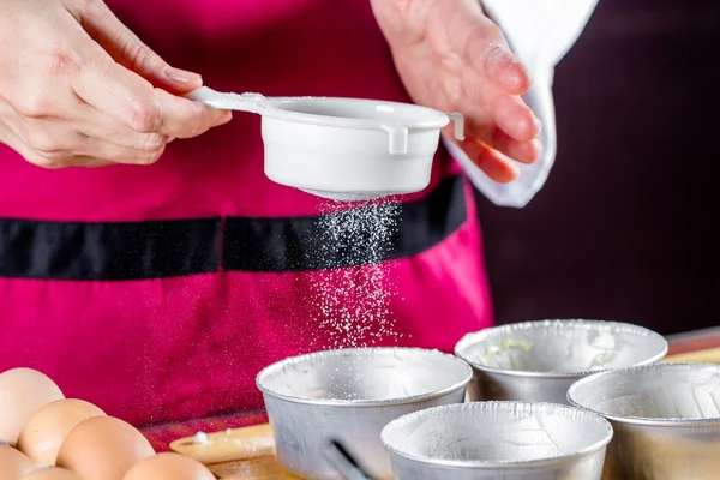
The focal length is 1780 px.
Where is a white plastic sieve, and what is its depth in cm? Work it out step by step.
Position in the image: (343, 142)
Edge pixels: (187, 96), (461, 139)
Span in the image = sqrt((461 - 187)**2 + (139 - 96)**2) = 277 px
Physical span ~ 12.9 cm
Distance from the camera = focal length * physical span / span in the image = 1780 * 12.9 / 277 = 82.9 cm
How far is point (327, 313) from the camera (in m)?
1.02
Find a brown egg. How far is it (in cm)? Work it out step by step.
Position in the image: (53, 427)
Edge pixels: (23, 453), (87, 402)
Span in the image = sqrt((87 - 23)**2 + (453 - 402)**2) = 82 px
Physical span ~ 3.8 cm
Distance from the camera = focal length * physical span / span in the image = 1780 * 3.8 / 82 = 82.5 cm
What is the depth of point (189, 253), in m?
1.00
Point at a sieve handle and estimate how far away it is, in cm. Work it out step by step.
Position in the image: (228, 100)
Edge pixels: (185, 95), (265, 107)
Span in the image = sqrt((265 - 185)**2 + (107 - 95)**2) = 81 px
Physical span ~ 3.9 cm
Distance from the camera = focal length * physical span / span in the image = 1780 * 3.9 / 81 = 85.7 cm
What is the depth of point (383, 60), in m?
1.04
